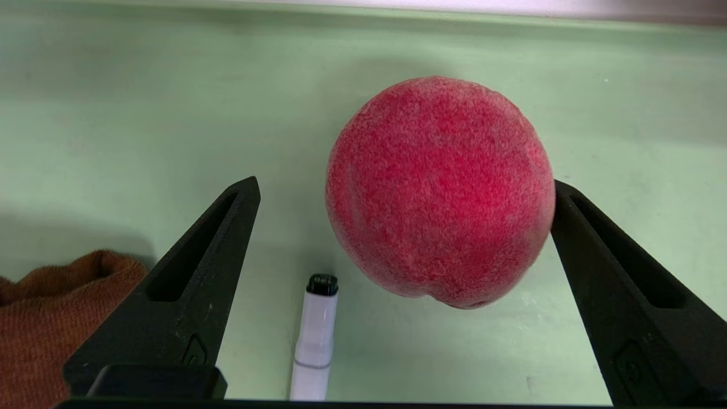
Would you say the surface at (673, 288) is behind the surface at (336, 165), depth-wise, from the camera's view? nope
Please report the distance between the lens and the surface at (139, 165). ~161 millimetres
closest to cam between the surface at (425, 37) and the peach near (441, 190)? the peach near (441, 190)
